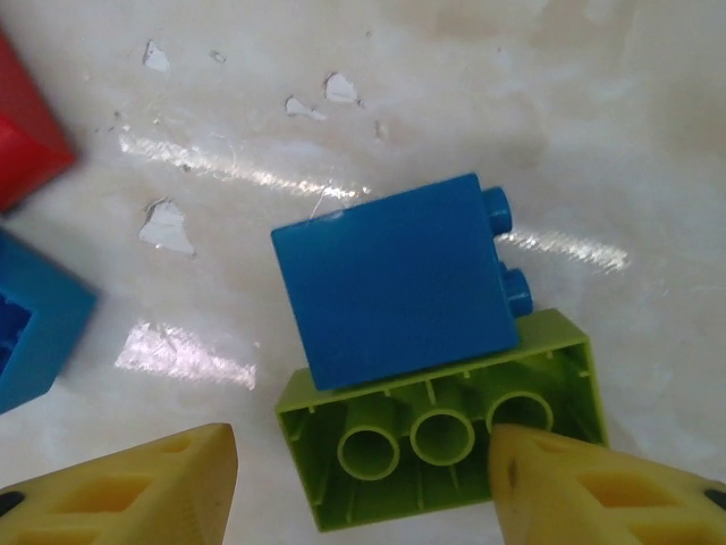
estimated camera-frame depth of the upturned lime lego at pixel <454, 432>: 9.3 cm
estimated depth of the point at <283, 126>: 10.9 cm
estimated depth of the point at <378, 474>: 9.1 cm
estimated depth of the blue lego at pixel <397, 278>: 7.9 cm
